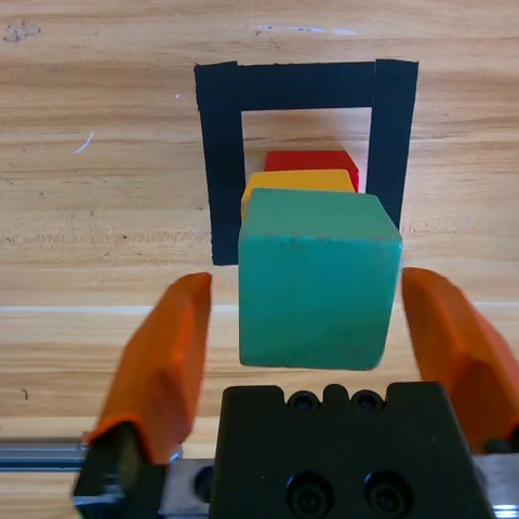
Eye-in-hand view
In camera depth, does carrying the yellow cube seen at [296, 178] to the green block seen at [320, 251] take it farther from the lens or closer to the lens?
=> closer
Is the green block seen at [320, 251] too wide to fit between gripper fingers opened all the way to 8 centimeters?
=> no
